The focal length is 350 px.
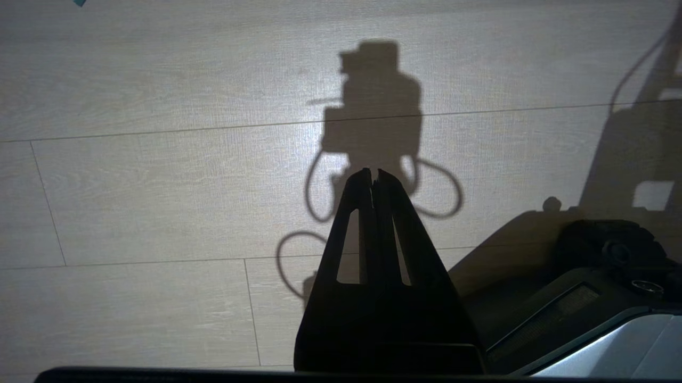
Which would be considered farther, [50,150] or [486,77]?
[50,150]

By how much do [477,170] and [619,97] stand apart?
204 mm

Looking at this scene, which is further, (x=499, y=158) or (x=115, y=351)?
(x=115, y=351)

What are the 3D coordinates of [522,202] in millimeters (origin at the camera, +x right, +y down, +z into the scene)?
(259, 11, 499)

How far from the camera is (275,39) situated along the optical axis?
452 mm

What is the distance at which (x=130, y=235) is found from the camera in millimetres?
529

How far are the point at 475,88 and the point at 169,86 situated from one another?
16.18 inches

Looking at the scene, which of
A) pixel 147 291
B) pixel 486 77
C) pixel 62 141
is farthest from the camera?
pixel 147 291

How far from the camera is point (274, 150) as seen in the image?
1.602 feet

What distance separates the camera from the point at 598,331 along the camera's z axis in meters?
0.28

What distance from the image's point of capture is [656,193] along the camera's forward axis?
0.49 m

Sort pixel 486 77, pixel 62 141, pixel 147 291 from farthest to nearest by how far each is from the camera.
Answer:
pixel 147 291 → pixel 62 141 → pixel 486 77

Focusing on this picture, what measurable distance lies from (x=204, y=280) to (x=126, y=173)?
19.6 cm

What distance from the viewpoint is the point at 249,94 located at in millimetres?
470

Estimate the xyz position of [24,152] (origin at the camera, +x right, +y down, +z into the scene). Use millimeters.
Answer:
(-462, -60, 502)

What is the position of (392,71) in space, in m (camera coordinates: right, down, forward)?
(0.067, -0.163, 0.459)

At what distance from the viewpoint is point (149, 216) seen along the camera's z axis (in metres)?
0.52

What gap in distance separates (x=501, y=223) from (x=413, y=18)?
1.010 ft

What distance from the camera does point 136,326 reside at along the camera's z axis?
1.881 ft

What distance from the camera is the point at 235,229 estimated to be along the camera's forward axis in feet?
1.70

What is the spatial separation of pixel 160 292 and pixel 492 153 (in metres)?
0.55

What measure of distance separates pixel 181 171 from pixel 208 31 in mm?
195

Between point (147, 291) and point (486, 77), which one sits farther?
point (147, 291)
